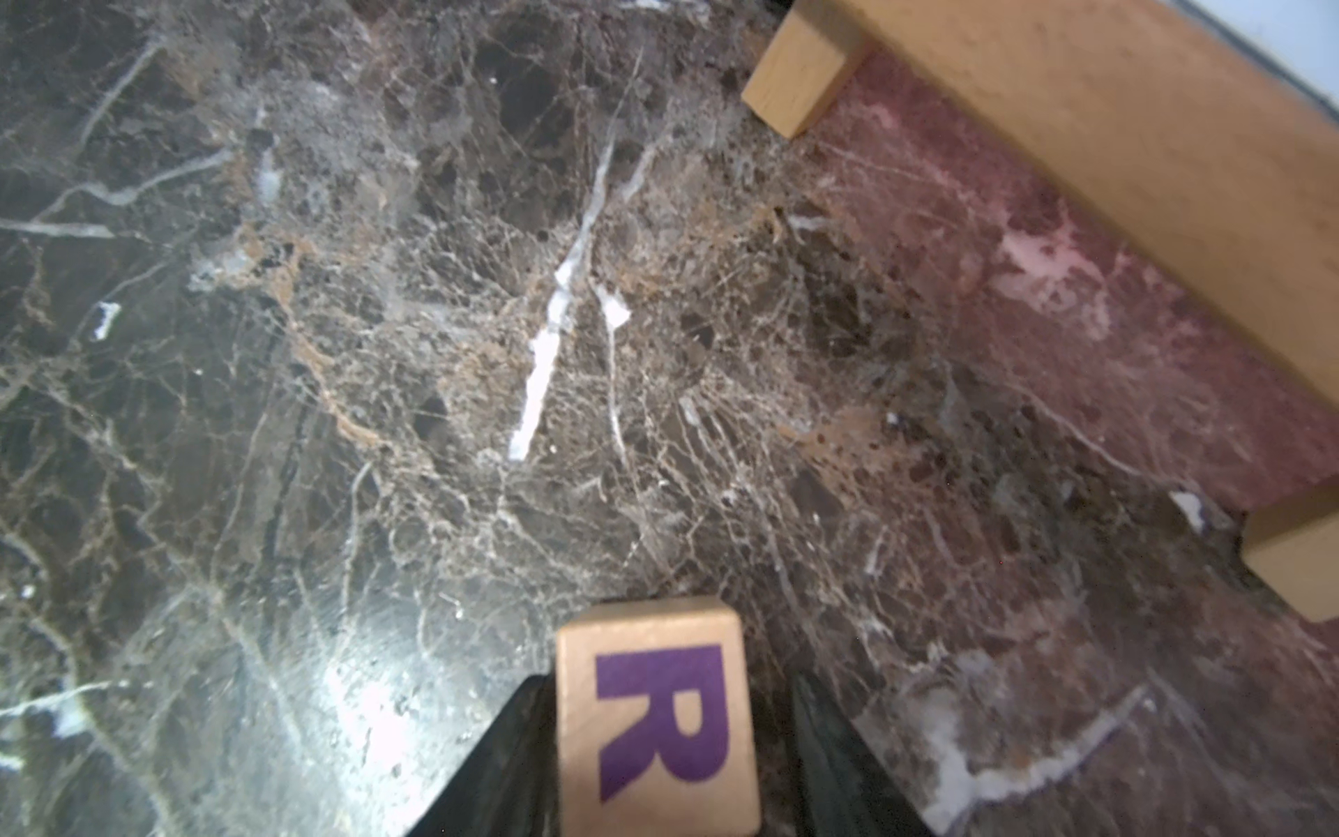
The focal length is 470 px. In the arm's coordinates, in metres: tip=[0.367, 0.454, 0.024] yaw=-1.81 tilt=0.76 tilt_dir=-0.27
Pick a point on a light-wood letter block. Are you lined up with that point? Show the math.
Light-wood letter block: at (657, 771)
Spot straight below the gripper: (666, 697)
Offset right in the picture ~ -0.002 m
Offset up in the picture ~ -0.005 m
Picture right, in the arm's axes = (cos(yaw), sin(yaw)) = (cos(-1.81), sin(-1.81)) = (-0.237, -0.972)
Picture up, in the arm's axes = (-sin(yaw), cos(yaw)) = (0.972, -0.237)
Move = offset right * picture right + offset up * picture up = -0.002 * (-0.237, -0.972) + (-0.005) * (0.972, -0.237) = (-0.004, 0.003) m
Target = tip + move = (0.367, 0.454) + (-0.004, 0.003) = (0.363, 0.457) m
Distance to move = sqrt((-0.004)**2 + 0.003**2) = 0.005 m
Lined up (within 0.02 m)? 0.005 < 0.02, so yes
